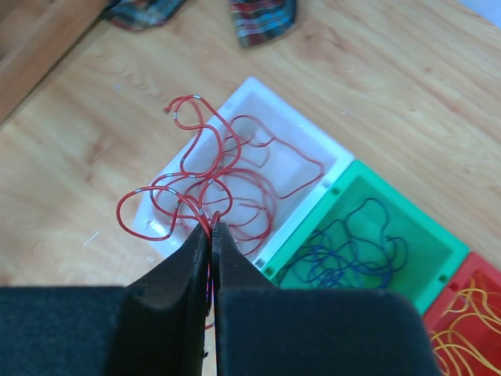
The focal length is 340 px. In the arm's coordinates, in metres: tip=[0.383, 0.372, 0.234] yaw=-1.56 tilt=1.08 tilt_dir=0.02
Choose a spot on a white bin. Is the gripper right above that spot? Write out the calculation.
White bin: pixel (254, 90)
Going straight down, the gripper lands at: (226, 247)
Offset right in the picture ≈ 0.028 m
Offset up in the picture ≈ 0.138 m
Picture right, in the arm's axes = (cos(yaw), sin(yaw)) = (cos(-1.56), sin(-1.56)) = (0.011, -1.000)
Picture up, in the arm's axes = (-sin(yaw), cos(yaw)) = (1.000, 0.011)
Move = offset right · picture right + offset up · picture up = 0.028 · (0.011, -1.000) + 0.138 · (1.000, 0.011) = (0.138, -0.026) m
Target = tip + move = (0.383, 0.372) + (0.138, -0.026) = (0.521, 0.346) m
Length of the move = √(0.138² + (-0.026)²) = 0.140 m
Lined up (within 0.02 m)? 0.140 ≥ 0.02, so no
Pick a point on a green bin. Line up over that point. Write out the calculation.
Green bin: pixel (407, 205)
Going straight down, the gripper lands at: (226, 247)
Offset right in the picture ≈ 0.156 m
Offset up in the picture ≈ 0.031 m
Picture right, in the arm's axes = (cos(yaw), sin(yaw)) = (cos(-1.56), sin(-1.56)) = (0.011, -1.000)
Picture up, in the arm's axes = (-sin(yaw), cos(yaw)) = (1.000, 0.011)
Move = offset right · picture right + offset up · picture up = 0.156 · (0.011, -1.000) + 0.031 · (1.000, 0.011) = (0.033, -0.156) m
Target = tip + move = (0.383, 0.372) + (0.033, -0.156) = (0.416, 0.216) m
Length of the move = √(0.033² + (-0.156)²) = 0.159 m
Lined up to begin with (within 0.02 m)? 0.159 ≥ 0.02, so no
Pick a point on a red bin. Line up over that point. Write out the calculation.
Red bin: pixel (493, 274)
Going straight down, the gripper lands at: (226, 247)
Offset right in the picture ≈ 0.220 m
Offset up in the picture ≈ -0.025 m
Picture right, in the arm's axes = (cos(yaw), sin(yaw)) = (cos(-1.56), sin(-1.56)) = (0.011, -1.000)
Picture up, in the arm's axes = (-sin(yaw), cos(yaw)) = (1.000, 0.011)
Move = offset right · picture right + offset up · picture up = 0.220 · (0.011, -1.000) + (-0.025) · (1.000, 0.011) = (-0.023, -0.220) m
Target = tip + move = (0.383, 0.372) + (-0.023, -0.220) = (0.360, 0.152) m
Length of the move = √((-0.023)² + (-0.220)²) = 0.221 m
Lined up to begin with (within 0.02 m)? 0.221 ≥ 0.02, so no
